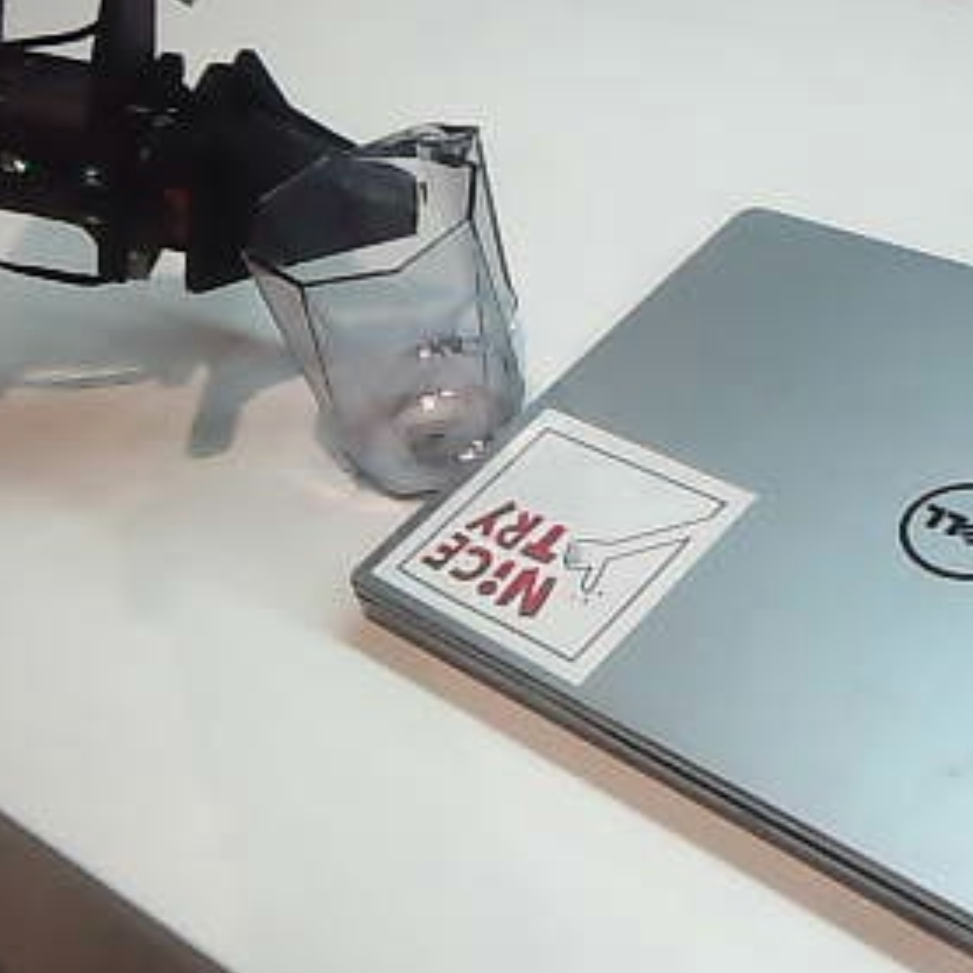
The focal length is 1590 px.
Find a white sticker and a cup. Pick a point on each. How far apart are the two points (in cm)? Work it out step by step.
White sticker: pixel (579, 526), depth ≈ 51.2 cm
Cup: pixel (376, 257), depth ≈ 53.9 cm
Offset in the image plane ≈ 11.4 cm
Depth offset = 53.9 − 51.2 = 2.7 cm
Total distance = √(offset in the image plane² + depth offset²) = √(11.4² + 2.7²) = 11.7 cm
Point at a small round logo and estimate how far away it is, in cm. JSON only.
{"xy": [967, 533], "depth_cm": 47.7}
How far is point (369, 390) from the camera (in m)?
0.540
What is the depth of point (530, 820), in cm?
45.9
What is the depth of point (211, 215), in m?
0.561
